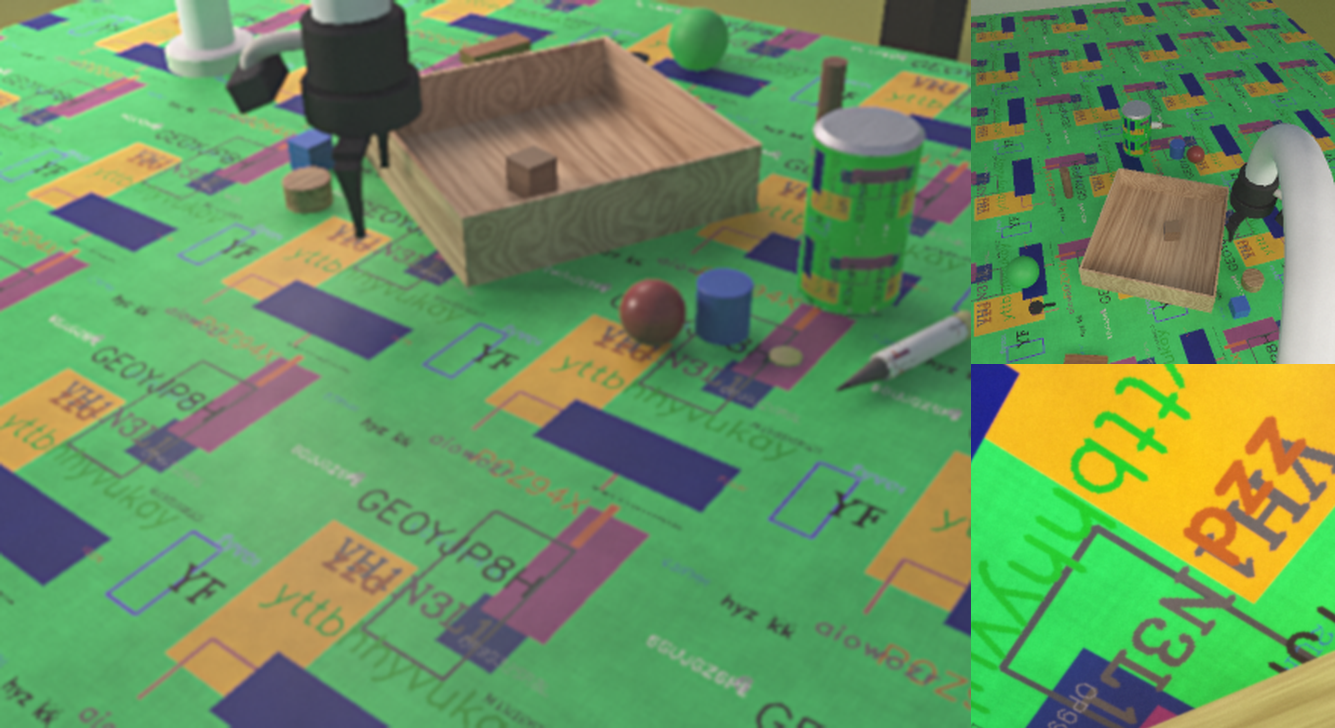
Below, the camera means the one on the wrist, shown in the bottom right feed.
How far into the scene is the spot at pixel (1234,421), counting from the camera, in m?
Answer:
0.119 m
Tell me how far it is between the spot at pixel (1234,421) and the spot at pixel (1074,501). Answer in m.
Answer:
0.045 m
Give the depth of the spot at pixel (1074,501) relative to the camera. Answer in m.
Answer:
0.130 m
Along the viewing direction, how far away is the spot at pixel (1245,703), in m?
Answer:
0.145 m
